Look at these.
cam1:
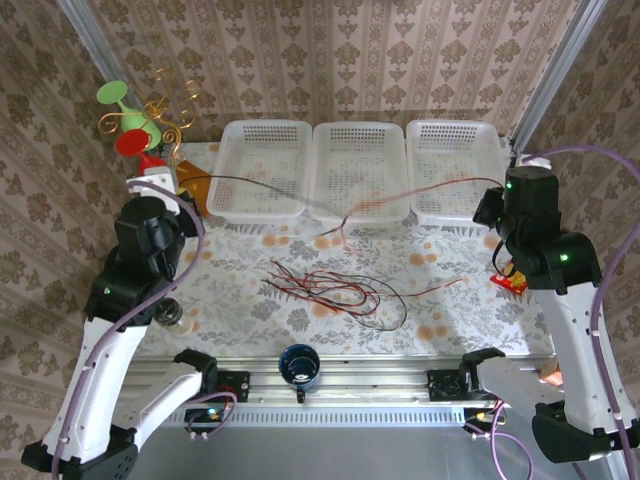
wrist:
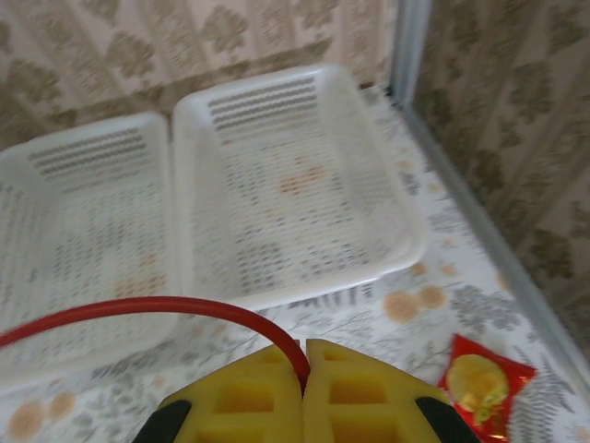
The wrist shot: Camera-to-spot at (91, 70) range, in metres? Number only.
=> 0.517
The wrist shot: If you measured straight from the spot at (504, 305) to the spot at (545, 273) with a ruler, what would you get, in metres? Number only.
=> 0.081
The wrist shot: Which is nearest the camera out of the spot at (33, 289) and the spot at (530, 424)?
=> spot at (530, 424)
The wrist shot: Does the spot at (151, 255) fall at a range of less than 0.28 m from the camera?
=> nope
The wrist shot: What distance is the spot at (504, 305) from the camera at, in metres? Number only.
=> 0.430
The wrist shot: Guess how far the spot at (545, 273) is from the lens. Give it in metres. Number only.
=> 0.457
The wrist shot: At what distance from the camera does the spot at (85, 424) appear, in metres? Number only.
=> 0.411
